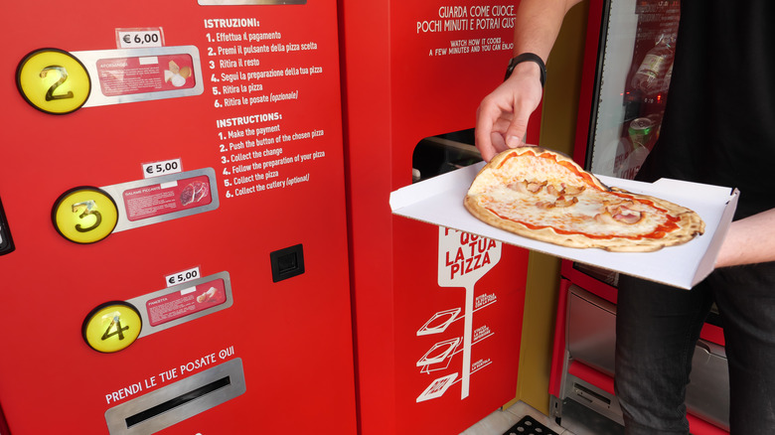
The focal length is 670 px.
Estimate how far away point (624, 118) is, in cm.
110.8
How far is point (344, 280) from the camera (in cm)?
85.4
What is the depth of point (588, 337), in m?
1.065
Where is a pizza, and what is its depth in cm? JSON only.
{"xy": [573, 206], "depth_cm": 80.0}
